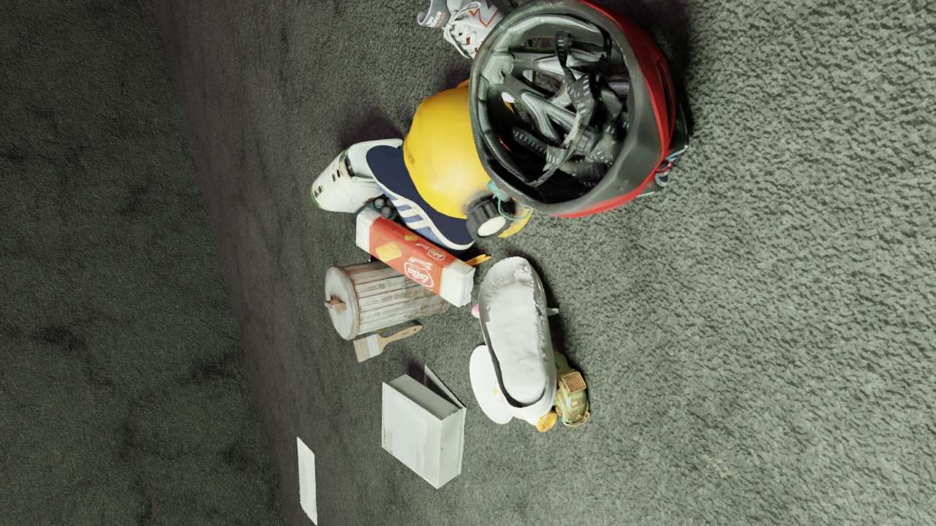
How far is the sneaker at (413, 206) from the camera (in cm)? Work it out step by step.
Edge pixels: (369, 148), (461, 251)
True span parallel to the image plane ≈ 23.5 cm
Apparent span = sqrt((461 - 369)^2 + (251 - 148)^2) = 138 px
Focal length ≈ 670 px
Depth = focal length * true span / apparent span = 670 * 23.5 / 138 = 114.1 cm
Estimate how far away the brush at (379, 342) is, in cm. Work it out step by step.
Edge pixels: (354, 349), (422, 327)
True span parallel to the image plane ≈ 13.9 cm
Apparent span = sqrt((422 - 354)^2 + (349 - 327)^2) = 71 px
Depth = focal length * true span / apparent span = 670 * 13.9 / 71 = 131.2 cm
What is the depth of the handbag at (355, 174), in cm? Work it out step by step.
Edge pixels: (312, 200), (402, 140)
True span parallel to the image plane ≈ 20.8 cm
Apparent span = sqrt((402 - 312)^2 + (200 - 140)^2) = 108 px
Depth = focal length * true span / apparent span = 670 * 20.8 / 108 = 129.0 cm
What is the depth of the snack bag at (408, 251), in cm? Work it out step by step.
Edge pixels: (356, 222), (472, 291)
True span parallel to the image plane ≈ 22.3 cm
Apparent span = sqrt((472 - 356)^2 + (291 - 222)^2) = 135 px
Depth = focal length * true span / apparent span = 670 * 22.3 / 135 = 110.7 cm
